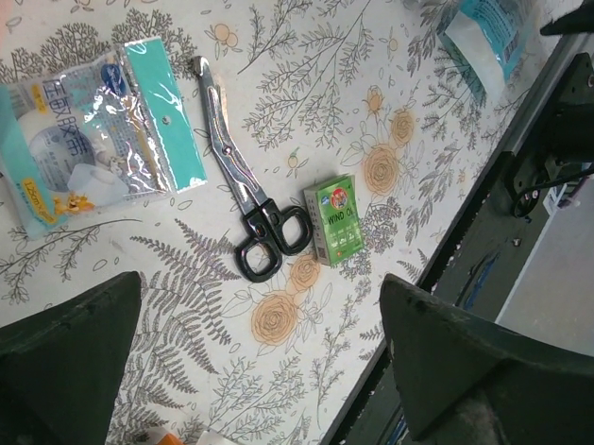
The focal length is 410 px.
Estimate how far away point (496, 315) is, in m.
0.450
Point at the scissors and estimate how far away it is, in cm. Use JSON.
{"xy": [264, 219], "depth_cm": 27.4}
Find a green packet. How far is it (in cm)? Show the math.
Pixel: (329, 196)
Edge pixels: (327, 181), (344, 259)
Span in the image = sqrt((344 - 327)^2 + (259 - 181)^2) = 80 px
Real span ≈ 5.9 cm
Distance = focal length * real span / span in the image = 410 * 5.9 / 80 = 30.2 cm
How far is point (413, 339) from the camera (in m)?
0.112
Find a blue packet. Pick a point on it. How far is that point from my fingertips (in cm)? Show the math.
Where the fingertips would meet: pixel (256, 282), depth ≈ 14.9 cm
Blue packet: pixel (84, 134), depth ≈ 19.6 cm
Forward = object depth - fingertip depth = 19.6 - 14.9 = 4.7 cm
Right of the fingertips ≈ -8.4 cm
Down from the fingertips ≈ -6.6 cm
Distance = sqrt(forward^2 + right^2 + down^2) = sqrt(4.7^2 + (-8.4)^2 + (-6.6)^2) = 11.7 cm
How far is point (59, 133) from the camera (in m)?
0.192
